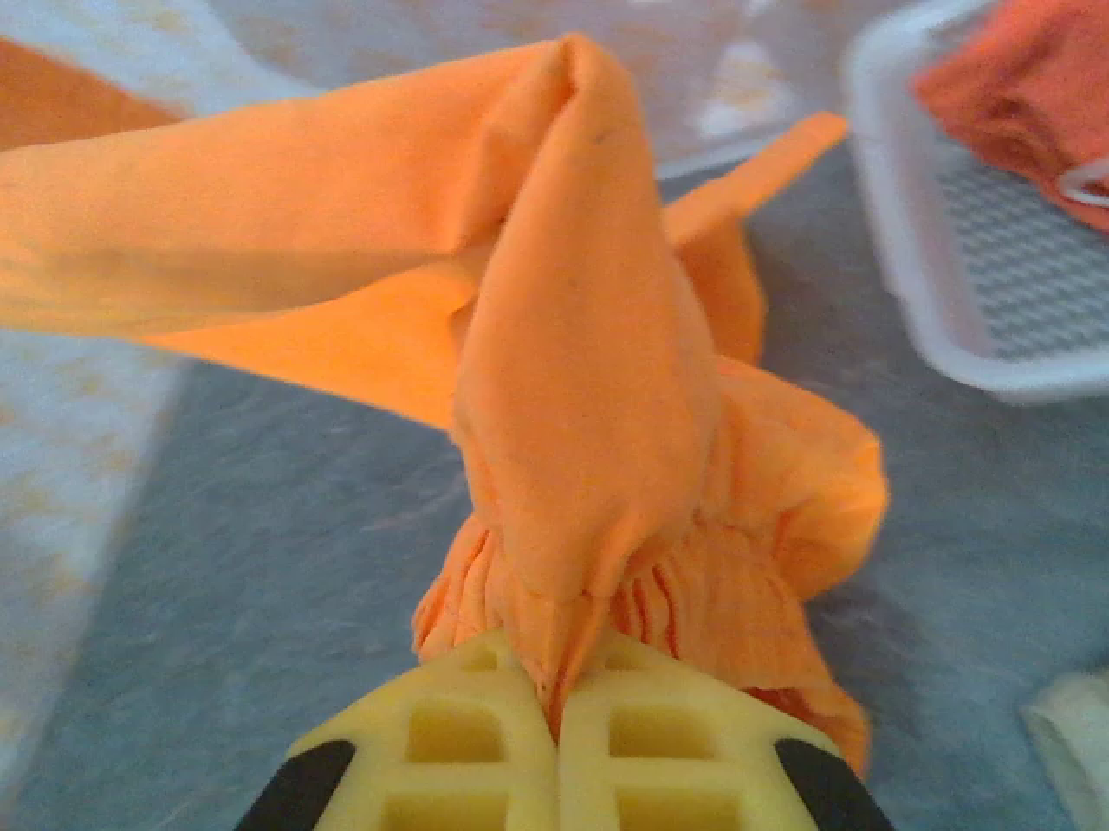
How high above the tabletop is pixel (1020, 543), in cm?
0.0 cm.
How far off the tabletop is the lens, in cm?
41.2 cm.
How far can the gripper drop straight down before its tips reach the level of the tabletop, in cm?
32.4 cm.
